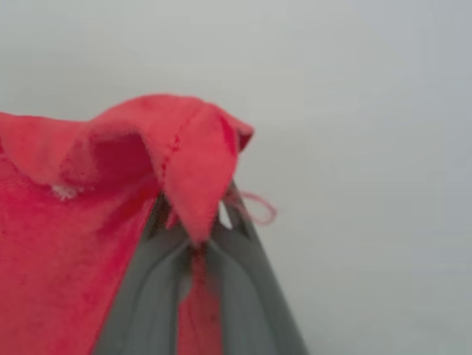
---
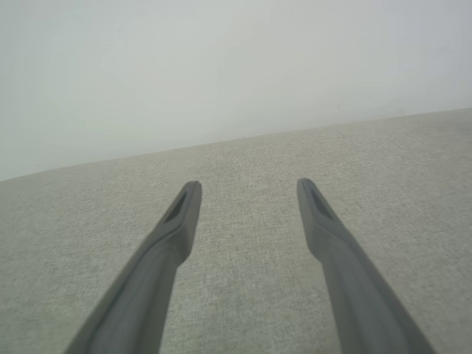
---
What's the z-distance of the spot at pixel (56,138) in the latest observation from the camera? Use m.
About 0.522 m.
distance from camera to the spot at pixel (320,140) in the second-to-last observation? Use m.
0.381 m.
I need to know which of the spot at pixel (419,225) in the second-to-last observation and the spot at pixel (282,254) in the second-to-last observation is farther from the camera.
The spot at pixel (282,254) in the second-to-last observation is farther.
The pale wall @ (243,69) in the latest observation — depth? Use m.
Its depth is about 0.460 m.
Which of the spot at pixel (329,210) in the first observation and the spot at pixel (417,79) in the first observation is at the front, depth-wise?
The spot at pixel (417,79) in the first observation is closer to the camera.
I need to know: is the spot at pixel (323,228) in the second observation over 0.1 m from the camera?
No
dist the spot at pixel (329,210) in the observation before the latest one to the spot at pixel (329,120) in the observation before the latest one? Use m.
I get 0.094 m.
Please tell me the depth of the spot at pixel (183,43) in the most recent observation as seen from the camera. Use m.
Estimated at 0.434 m.
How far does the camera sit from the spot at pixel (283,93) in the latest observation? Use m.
Approximately 0.488 m.
